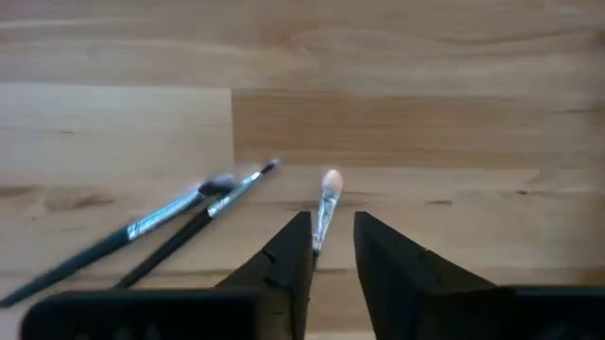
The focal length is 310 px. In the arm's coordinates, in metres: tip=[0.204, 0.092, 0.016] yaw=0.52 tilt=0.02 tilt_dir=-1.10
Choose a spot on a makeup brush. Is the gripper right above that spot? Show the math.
Makeup brush: at (333, 178)
Spot straight below the gripper: (331, 184)
Offset right in the image ≈ 0.001 m
Offset up in the image ≈ 0.003 m
Image right, in the arm's axes = (cos(yaw), sin(yaw)) = (cos(0.52), sin(0.52)) = (0.868, 0.497)
Image up, in the arm's axes = (-sin(yaw), cos(yaw)) = (-0.497, 0.868)
Move = offset right × image right + offset up × image up = 0.001 × (0.868, 0.497) + 0.003 × (-0.497, 0.868) = (-0.001, 0.003) m
Target = tip + move = (0.204, 0.092) + (-0.001, 0.003) = (0.203, 0.095) m
Length of the move = √((-0.001)² + 0.003²) = 0.003 m
Lined up (within 0.02 m)? 0.003 < 0.02, so yes
